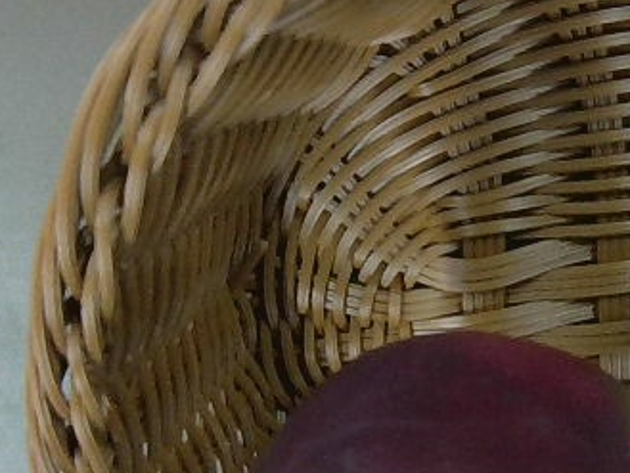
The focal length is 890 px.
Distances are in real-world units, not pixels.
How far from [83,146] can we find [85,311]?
0.030 metres

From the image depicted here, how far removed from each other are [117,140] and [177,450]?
78 mm

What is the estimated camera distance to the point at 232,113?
0.572 ft

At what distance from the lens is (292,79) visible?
184mm

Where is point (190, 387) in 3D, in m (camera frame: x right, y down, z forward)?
(-0.029, 0.035, 0.208)

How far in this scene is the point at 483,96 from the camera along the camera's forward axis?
0.213 meters

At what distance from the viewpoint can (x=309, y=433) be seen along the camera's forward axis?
5.44 inches

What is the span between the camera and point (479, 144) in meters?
0.215

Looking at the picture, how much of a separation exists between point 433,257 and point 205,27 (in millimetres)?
95

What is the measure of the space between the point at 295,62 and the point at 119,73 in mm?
40

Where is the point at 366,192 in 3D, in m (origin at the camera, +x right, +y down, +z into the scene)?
(0.013, -0.011, 0.219)

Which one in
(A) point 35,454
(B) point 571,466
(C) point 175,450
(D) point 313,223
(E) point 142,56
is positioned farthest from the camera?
(D) point 313,223

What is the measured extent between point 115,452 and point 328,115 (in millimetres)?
91

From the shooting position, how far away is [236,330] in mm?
226

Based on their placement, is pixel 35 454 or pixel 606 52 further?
pixel 606 52

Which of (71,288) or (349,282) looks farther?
(349,282)

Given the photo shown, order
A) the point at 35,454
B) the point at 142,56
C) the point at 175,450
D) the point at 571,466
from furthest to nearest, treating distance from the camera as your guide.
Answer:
the point at 175,450 → the point at 35,454 → the point at 142,56 → the point at 571,466

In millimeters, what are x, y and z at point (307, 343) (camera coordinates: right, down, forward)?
(-2, 28, 229)

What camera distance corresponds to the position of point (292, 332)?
0.755 ft

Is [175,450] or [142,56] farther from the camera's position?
[175,450]

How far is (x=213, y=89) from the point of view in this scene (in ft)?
0.508

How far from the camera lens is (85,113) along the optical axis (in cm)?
15.6

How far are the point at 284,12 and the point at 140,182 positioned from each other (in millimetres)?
38
